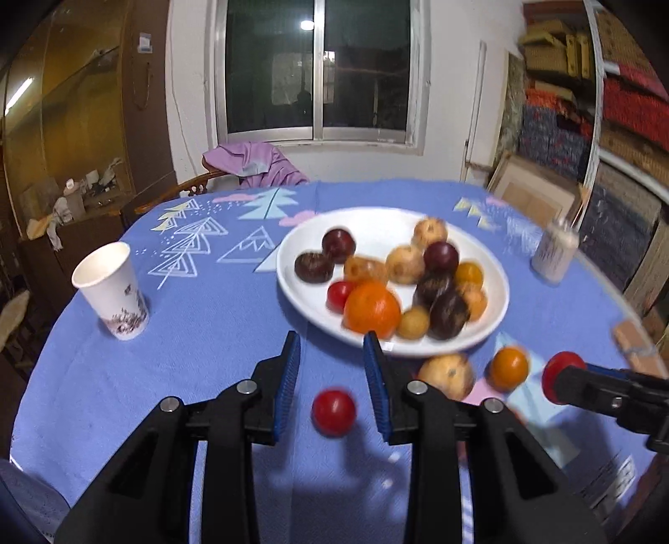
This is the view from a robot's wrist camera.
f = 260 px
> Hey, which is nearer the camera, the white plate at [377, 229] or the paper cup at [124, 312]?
The paper cup
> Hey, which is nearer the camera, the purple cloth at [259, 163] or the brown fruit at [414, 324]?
The brown fruit
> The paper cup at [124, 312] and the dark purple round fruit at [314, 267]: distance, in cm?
20.4 centimeters
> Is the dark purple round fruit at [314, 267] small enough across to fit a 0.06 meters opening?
Yes
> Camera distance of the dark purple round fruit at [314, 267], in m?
0.262 meters
